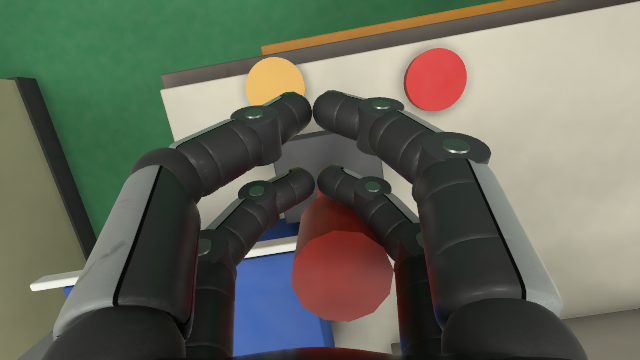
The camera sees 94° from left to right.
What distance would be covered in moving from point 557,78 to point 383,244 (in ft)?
1.045

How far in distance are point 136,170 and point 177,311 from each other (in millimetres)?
43

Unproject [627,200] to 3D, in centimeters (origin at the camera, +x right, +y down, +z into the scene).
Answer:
(34.6, 2.3, 33.7)

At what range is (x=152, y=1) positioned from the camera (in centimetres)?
105.1

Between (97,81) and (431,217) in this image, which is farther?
(97,81)

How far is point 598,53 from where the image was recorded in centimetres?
30.1

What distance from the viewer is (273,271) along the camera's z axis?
260 millimetres

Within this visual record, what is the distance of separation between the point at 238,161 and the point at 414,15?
1181 mm

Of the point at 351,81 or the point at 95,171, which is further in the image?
the point at 95,171

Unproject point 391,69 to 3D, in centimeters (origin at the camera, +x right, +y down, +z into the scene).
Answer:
(7.3, -11.2, 30.5)

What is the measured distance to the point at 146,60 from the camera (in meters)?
1.098

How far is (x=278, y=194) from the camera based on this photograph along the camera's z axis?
0.424 feet

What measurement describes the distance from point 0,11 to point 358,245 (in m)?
1.610

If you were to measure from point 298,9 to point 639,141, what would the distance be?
1013 mm

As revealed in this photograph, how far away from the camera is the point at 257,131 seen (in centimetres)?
9.7

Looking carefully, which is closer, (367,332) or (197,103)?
(197,103)

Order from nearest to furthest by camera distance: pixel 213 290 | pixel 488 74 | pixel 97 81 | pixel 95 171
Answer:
pixel 213 290 → pixel 488 74 → pixel 97 81 → pixel 95 171

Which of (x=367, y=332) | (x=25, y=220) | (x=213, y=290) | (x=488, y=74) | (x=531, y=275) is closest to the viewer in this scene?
(x=531, y=275)

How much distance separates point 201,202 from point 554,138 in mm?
392

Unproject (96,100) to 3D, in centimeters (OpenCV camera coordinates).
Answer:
(-84.4, -30.0, 113.2)

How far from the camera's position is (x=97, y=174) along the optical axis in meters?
1.201

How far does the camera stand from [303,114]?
115 millimetres

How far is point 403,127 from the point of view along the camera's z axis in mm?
92
